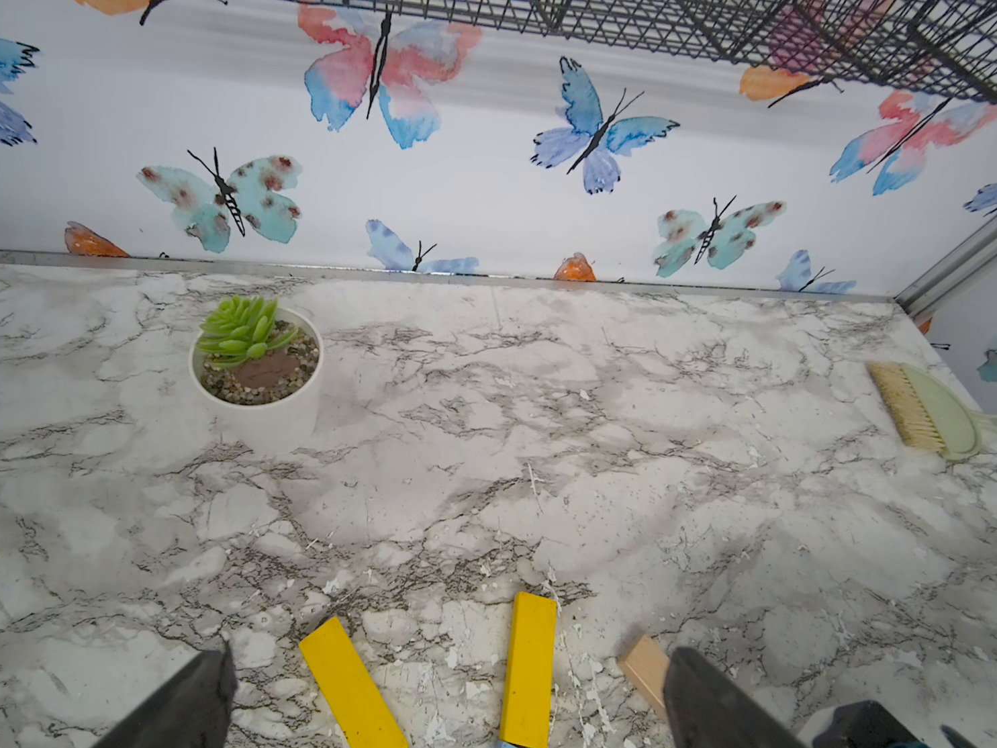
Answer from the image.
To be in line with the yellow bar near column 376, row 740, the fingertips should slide 39 mm to the left.
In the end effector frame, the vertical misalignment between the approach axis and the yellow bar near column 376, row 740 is 212 mm down.
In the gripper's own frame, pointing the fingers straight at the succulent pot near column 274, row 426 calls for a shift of 123 mm to the left and 74 mm down.
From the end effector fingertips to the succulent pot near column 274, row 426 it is 273 mm.
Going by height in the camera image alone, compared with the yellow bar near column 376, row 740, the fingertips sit higher.
